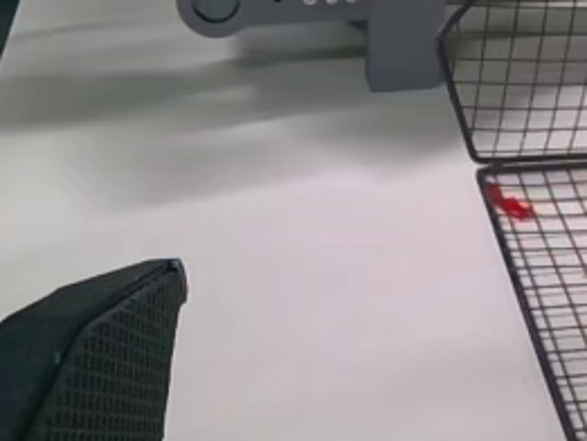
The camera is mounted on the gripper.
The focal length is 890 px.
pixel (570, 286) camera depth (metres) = 0.347
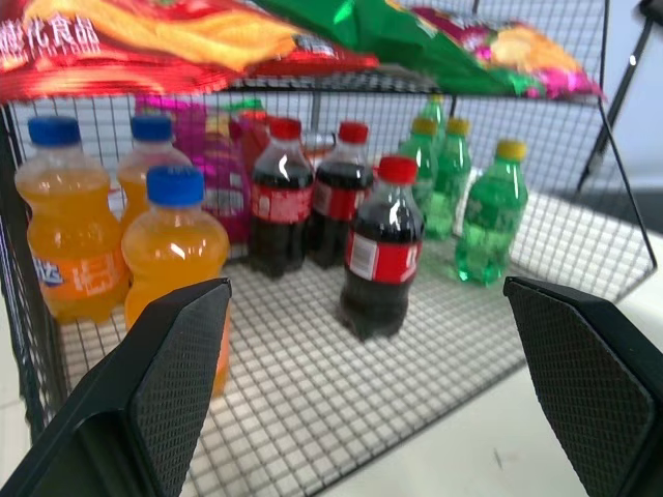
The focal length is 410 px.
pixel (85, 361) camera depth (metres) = 0.287
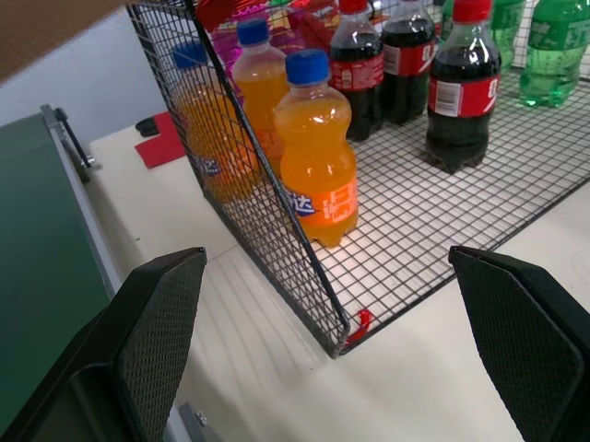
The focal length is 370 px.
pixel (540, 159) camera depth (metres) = 0.361
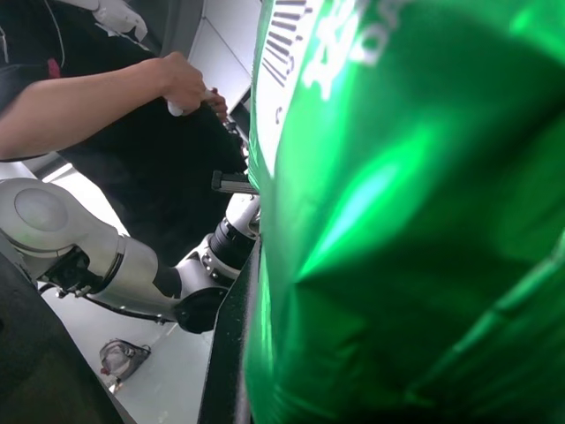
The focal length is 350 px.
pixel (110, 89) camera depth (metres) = 0.563
